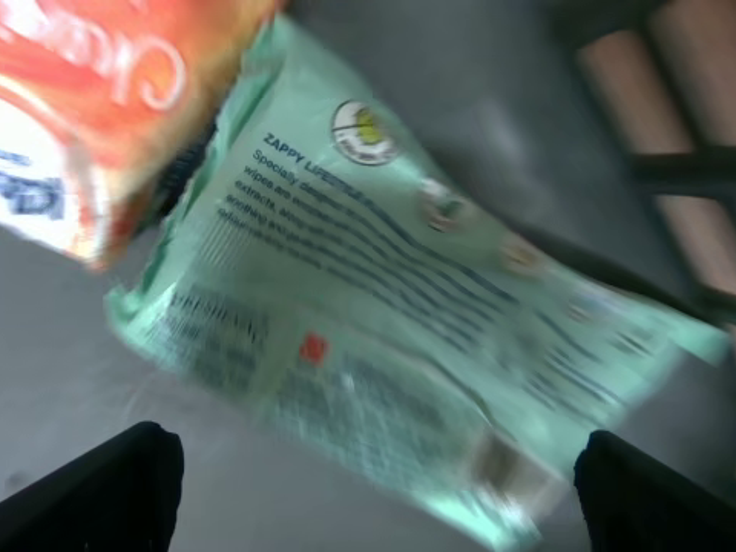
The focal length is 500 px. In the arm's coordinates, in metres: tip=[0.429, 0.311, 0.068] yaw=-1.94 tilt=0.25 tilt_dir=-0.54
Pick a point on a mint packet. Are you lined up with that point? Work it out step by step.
Mint packet: at (344, 298)
Spot straight below the gripper: (367, 417)
Gap right in the image ~ -0.004 m
Gap up in the image ~ 0.027 m
Image right, in the arm's axes = (cos(yaw), sin(yaw)) = (cos(-1.94), sin(-1.94)) = (-0.361, -0.933)
Image up, in the arm's axes = (-sin(yaw), cos(yaw)) = (0.933, -0.361)
Move = gap right * image right + gap up * image up = -0.004 * (-0.361, -0.933) + 0.027 * (0.933, -0.361) = (0.027, -0.006) m
Goal = tip + move = (0.429, 0.311) + (0.027, -0.006) = (0.456, 0.305) m
Distance to move = sqrt(0.027**2 + (-0.006)**2) = 0.028 m
Lined up (within 0.02 m)? 0.028 >= 0.02, so no
